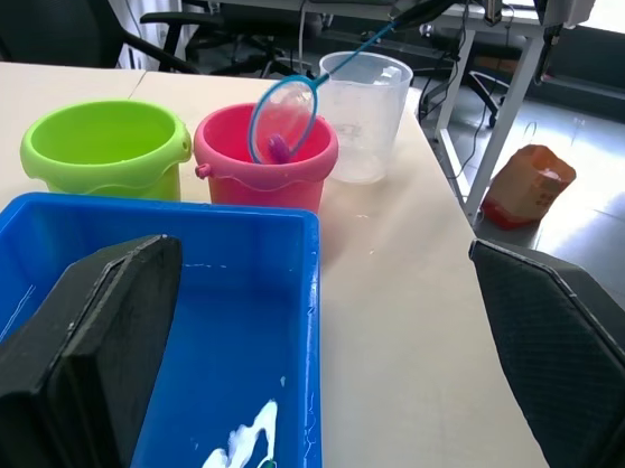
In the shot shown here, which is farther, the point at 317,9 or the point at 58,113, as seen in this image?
the point at 317,9

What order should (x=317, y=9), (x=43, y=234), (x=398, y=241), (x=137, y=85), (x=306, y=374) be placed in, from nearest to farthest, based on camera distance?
(x=306, y=374) → (x=43, y=234) → (x=398, y=241) → (x=137, y=85) → (x=317, y=9)

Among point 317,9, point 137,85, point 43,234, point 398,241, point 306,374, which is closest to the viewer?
point 306,374

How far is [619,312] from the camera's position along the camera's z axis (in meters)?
0.065

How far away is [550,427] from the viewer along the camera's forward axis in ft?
0.239

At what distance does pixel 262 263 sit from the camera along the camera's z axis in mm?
299

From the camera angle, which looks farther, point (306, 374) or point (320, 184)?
point (320, 184)

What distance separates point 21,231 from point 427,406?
0.272 meters

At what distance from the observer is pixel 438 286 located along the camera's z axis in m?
0.362

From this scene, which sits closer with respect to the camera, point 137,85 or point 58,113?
point 58,113

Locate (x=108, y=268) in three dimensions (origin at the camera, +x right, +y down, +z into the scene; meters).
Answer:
(-0.033, 0.006, 0.072)

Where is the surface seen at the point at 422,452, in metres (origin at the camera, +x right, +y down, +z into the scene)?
(0.062, 0.124, 0.248)

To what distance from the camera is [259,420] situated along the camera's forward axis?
0.240m

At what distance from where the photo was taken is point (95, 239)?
0.297 metres

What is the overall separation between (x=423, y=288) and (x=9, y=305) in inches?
11.44

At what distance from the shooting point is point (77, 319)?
0.199ft

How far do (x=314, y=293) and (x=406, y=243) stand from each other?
0.189m

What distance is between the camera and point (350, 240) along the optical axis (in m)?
0.400

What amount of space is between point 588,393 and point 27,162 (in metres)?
0.333

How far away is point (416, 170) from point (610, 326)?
0.452 m

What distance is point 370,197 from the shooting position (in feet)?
1.494

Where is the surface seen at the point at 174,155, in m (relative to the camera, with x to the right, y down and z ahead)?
(-0.099, -0.056, 0.312)
